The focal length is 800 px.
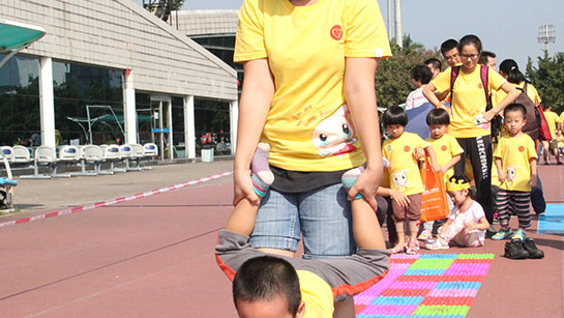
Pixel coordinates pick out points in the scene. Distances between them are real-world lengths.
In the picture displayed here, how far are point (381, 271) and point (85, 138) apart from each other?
24.8 m

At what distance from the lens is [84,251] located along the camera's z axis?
334 inches

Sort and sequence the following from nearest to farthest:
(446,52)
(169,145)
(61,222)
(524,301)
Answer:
(524,301) < (446,52) < (61,222) < (169,145)

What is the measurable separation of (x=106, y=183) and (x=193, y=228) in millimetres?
10934

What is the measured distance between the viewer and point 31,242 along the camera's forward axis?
9.25m

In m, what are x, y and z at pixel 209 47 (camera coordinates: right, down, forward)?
(-4.13, -6.37, 45.89)

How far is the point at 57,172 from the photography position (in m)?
25.6

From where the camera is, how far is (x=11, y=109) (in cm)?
2335

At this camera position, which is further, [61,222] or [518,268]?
[61,222]

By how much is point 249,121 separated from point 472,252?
16.6 feet

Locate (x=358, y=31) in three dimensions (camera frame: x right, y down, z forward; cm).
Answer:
(33, -54, 345)

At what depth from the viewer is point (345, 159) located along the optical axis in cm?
346

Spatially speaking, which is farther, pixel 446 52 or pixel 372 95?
pixel 446 52

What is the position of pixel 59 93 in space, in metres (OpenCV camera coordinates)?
(-7.16, -2.10, 25.74)

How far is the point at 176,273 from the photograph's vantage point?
22.7ft

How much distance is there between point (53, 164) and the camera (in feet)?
78.8

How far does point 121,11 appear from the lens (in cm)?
2964

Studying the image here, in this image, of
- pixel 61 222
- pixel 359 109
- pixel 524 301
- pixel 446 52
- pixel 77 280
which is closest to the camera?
pixel 359 109

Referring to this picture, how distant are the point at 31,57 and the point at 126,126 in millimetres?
6348

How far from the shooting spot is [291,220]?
3491mm

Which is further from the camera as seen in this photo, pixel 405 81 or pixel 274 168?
pixel 405 81

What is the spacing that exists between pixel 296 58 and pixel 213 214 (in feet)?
28.4

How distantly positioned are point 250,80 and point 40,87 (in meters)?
22.6
